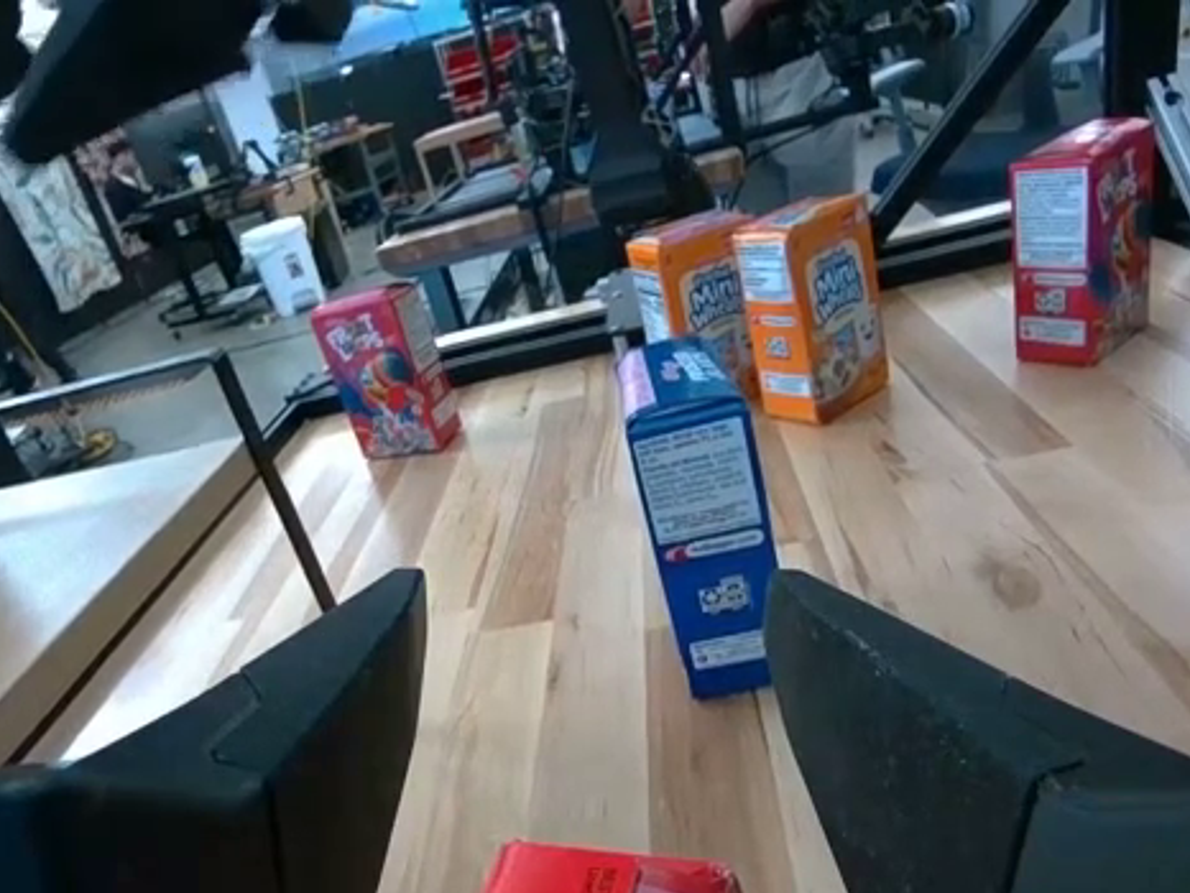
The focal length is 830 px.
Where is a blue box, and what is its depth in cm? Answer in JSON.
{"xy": [693, 455], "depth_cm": 27.9}
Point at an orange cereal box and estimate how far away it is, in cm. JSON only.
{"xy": [808, 258], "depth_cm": 47.0}
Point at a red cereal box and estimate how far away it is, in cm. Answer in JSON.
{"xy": [552, 881], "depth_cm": 12.2}
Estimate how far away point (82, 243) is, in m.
3.906
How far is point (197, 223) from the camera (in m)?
4.418
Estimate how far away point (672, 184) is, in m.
0.633
